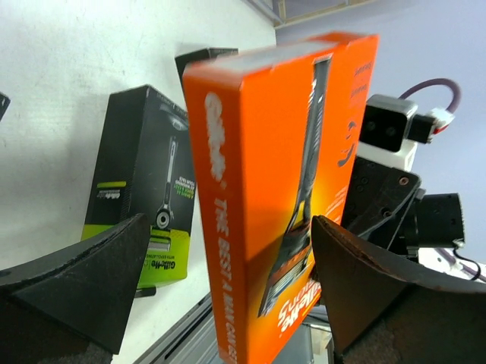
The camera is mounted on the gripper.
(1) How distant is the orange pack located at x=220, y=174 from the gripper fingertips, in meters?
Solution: 0.054 m, roughly.
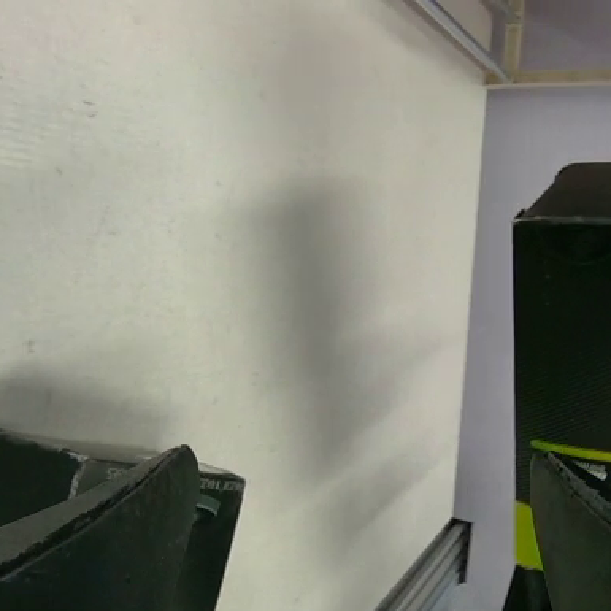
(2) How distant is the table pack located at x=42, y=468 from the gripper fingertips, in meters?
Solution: 0.121 m, roughly.
